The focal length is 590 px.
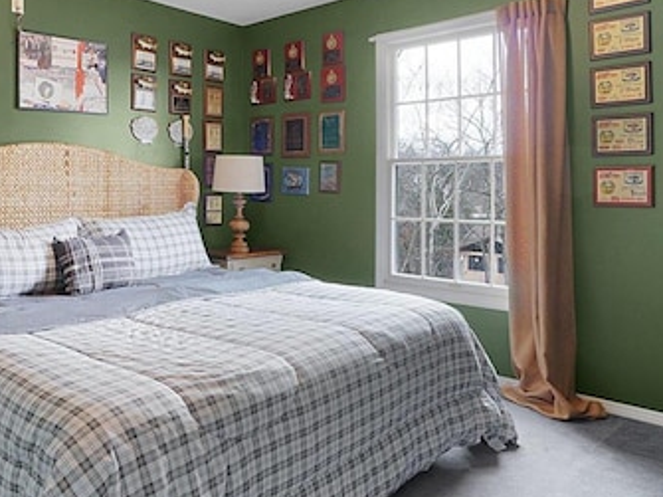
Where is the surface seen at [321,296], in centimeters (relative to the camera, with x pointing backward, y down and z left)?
(-292, 22, 7)

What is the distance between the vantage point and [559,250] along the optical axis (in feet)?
11.4

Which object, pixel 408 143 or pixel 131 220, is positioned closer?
pixel 131 220

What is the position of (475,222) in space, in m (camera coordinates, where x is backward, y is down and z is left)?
(-3.90, -0.18, -0.85)

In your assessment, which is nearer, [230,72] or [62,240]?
[62,240]

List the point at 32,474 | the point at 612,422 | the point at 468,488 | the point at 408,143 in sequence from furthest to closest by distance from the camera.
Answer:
the point at 408,143
the point at 612,422
the point at 468,488
the point at 32,474

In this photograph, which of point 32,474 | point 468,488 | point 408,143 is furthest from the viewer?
point 408,143

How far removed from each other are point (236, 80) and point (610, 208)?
2.81 metres

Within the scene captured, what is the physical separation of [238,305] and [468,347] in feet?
3.25

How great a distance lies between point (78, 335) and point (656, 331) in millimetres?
2812

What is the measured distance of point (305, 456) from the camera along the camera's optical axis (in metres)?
1.93

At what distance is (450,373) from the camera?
8.67 feet

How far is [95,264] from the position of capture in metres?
2.90

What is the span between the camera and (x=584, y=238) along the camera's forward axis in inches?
139

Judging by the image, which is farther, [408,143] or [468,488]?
[408,143]

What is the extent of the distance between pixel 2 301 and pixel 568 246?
9.46 feet

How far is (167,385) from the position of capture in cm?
166

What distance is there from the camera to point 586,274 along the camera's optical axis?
3543 millimetres

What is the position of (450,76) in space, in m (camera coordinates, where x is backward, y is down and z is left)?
(-3.91, -1.11, -0.73)

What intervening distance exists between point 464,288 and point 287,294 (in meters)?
1.42

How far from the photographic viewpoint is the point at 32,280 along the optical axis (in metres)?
2.76

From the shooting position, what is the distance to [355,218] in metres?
4.31

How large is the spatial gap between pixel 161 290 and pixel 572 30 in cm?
260
